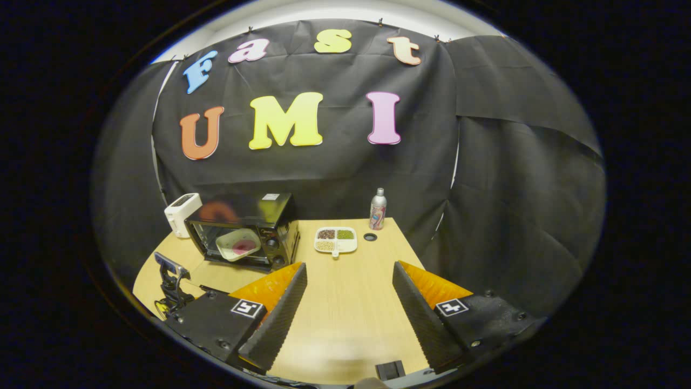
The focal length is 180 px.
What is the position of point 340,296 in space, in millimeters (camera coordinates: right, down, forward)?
(-17, 286, 379)

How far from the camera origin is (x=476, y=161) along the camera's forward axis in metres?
0.660

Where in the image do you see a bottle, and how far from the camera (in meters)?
(378, 209), 0.672 meters

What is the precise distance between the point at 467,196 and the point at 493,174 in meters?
0.219

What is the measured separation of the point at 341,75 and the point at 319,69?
11.9cm

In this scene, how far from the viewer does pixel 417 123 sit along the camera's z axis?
0.747 m

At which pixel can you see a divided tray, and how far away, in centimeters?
(336,240), 60.1 centimeters

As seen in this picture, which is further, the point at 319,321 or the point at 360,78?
the point at 360,78

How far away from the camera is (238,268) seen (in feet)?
1.398

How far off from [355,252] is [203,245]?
0.531m

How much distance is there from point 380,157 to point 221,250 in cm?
79.0

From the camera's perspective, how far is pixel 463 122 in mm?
691

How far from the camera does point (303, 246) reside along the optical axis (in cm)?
58.2

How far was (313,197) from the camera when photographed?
82.8 cm

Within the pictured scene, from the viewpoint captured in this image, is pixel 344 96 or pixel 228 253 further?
pixel 344 96

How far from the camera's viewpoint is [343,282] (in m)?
0.429

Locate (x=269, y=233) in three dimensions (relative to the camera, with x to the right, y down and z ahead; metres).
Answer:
(-0.189, 0.097, 0.382)

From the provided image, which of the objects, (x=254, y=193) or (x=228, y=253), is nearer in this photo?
(x=228, y=253)

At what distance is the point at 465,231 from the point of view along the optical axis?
2.444 feet
